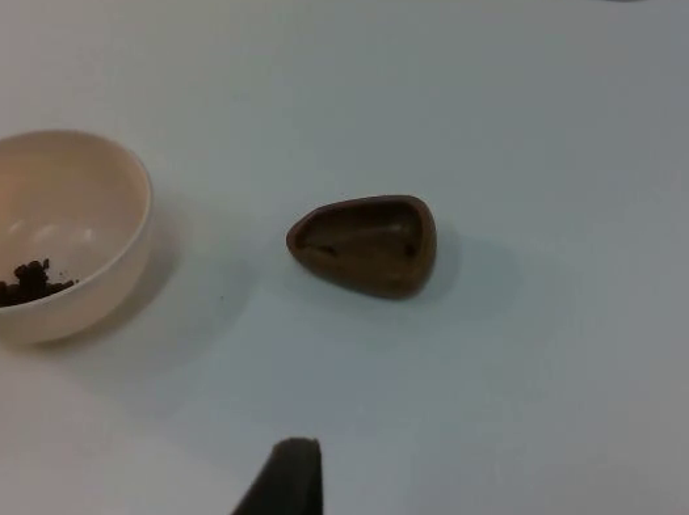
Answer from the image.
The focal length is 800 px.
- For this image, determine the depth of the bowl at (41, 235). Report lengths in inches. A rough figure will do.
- About 21 in
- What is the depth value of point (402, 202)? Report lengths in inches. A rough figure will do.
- About 20 in
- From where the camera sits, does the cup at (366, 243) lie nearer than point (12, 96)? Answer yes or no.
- Yes
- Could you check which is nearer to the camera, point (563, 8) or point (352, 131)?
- Point (352, 131)
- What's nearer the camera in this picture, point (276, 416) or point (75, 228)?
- Point (276, 416)
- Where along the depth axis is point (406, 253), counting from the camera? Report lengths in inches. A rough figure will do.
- About 20 in
